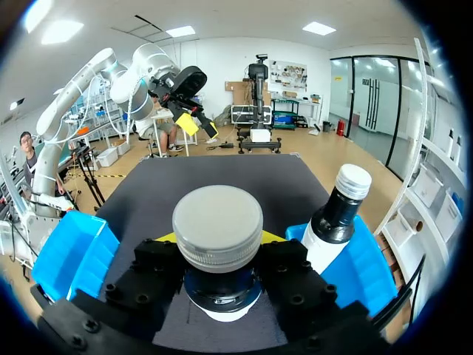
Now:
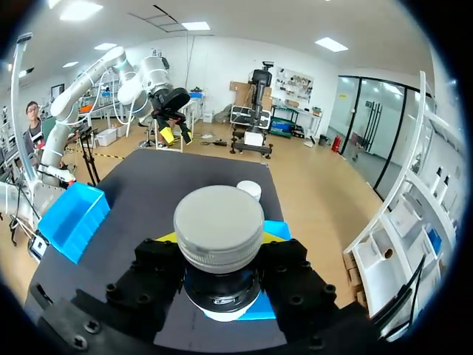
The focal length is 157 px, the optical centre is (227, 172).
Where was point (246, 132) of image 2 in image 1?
[251, 130]
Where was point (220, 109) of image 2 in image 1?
[219, 111]
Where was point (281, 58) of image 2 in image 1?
[271, 51]
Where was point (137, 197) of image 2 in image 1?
[152, 218]
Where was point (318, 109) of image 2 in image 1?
[317, 96]
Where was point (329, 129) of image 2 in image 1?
[330, 114]
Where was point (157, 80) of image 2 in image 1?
[159, 65]
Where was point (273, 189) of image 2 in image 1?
[315, 180]
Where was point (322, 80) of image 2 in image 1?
[315, 67]
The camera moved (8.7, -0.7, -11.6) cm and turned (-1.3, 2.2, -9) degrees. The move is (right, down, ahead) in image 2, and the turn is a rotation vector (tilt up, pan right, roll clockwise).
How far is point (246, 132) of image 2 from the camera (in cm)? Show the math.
Same point in image 1: (251, 130)
Lens distortion: small
With the camera's turn undone = (251, 130) rotated by (1.3, -2.2, 9) degrees = (252, 130)
Parallax in x = 252 - 246 = 6 px, too small to triangulate
Depth by eye ~ 245.5 cm
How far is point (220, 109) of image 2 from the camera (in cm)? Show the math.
Same point in image 1: (219, 111)
Lens distortion: small
With the camera's turn undone = (219, 111) rotated by (1.3, -2.2, 9) degrees = (223, 106)
Parallax in x = 223 - 220 = 3 px, too small to triangulate
Depth by eye ~ 400.2 cm
